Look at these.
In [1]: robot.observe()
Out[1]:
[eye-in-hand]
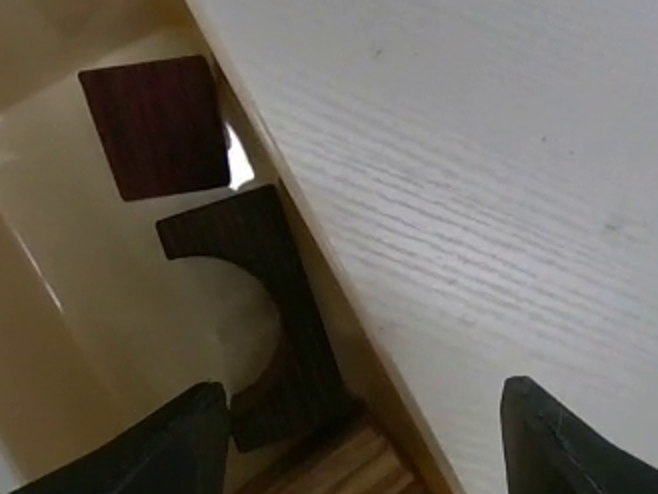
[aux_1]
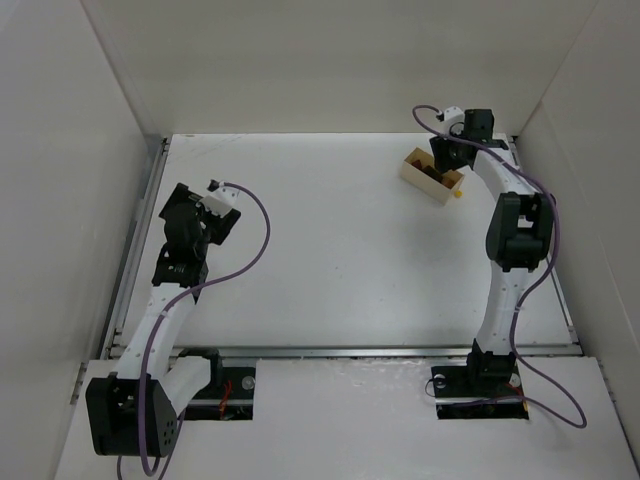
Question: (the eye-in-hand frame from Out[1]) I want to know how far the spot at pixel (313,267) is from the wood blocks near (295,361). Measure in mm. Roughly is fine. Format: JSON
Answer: {"estimate_mm": 35}

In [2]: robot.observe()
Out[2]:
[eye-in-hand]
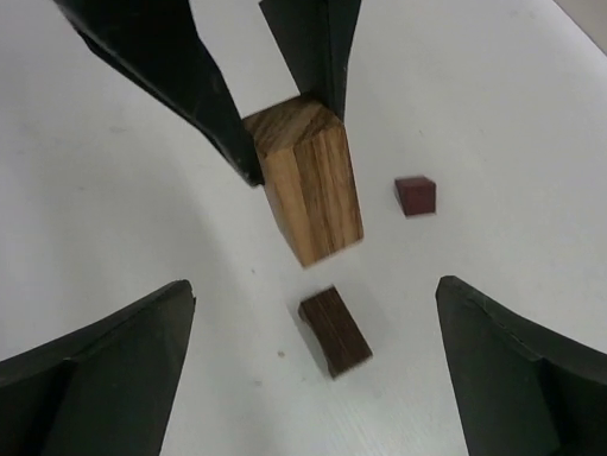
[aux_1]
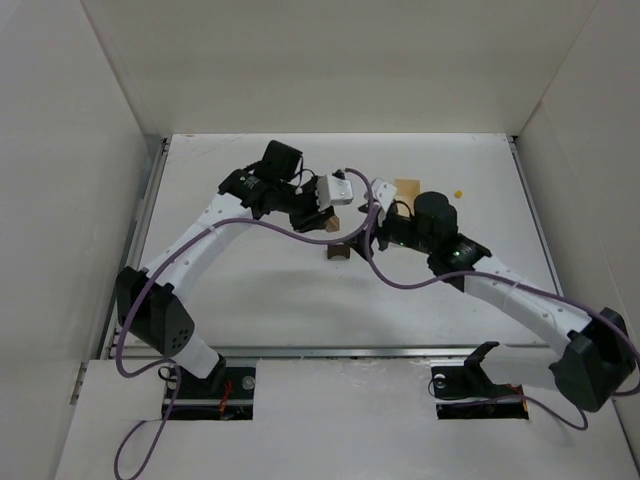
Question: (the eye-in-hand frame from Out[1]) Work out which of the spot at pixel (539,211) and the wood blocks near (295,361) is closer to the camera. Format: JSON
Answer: {"estimate": "wood blocks near (295,361)"}

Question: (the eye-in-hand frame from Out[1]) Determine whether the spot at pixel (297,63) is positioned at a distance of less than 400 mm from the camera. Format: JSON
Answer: {"estimate": true}

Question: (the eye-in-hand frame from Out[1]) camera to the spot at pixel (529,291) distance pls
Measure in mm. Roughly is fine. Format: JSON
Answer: {"estimate_mm": 229}

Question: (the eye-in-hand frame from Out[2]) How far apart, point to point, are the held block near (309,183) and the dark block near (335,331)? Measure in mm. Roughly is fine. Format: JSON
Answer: {"estimate_mm": 195}

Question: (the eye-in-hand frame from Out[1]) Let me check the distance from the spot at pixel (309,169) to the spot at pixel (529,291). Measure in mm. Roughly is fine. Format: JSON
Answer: {"estimate_mm": 73}

